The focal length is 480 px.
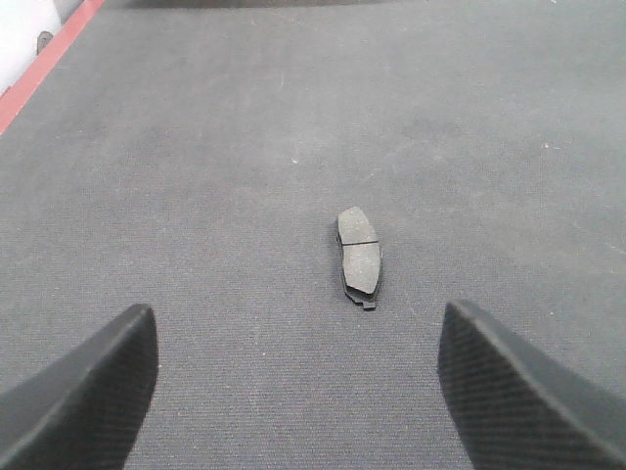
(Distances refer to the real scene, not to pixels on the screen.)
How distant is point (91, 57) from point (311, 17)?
0.361m

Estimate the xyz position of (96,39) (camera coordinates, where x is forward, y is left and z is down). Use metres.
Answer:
(0.802, 0.337, -0.284)

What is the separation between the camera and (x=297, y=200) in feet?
1.645

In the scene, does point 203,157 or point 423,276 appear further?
point 203,157

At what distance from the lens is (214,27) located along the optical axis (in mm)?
818

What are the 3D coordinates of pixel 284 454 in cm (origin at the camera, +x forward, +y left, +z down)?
(32.6, 1.1, 16.2)

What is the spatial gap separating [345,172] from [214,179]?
0.144 metres

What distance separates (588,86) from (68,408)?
2.329ft

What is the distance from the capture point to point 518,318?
38.9 centimetres

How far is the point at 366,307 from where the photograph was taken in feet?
1.311

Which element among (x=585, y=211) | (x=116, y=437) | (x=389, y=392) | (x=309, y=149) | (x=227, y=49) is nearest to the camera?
(x=116, y=437)

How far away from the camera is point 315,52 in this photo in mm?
736

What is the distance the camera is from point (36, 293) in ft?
1.412

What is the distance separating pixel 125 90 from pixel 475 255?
0.515 meters

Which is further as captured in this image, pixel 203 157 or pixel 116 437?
pixel 203 157

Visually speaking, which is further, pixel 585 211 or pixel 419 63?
pixel 419 63

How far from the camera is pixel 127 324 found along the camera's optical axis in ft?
0.333

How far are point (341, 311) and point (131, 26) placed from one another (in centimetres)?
67.5

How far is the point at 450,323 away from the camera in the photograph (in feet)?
0.365

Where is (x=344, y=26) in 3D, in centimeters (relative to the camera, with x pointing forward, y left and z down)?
(79.3, -7.1, -30.3)

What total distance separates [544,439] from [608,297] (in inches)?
15.57

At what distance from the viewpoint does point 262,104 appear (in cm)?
64.0

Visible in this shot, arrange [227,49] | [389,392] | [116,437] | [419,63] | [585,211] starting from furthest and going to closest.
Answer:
1. [227,49]
2. [419,63]
3. [585,211]
4. [389,392]
5. [116,437]
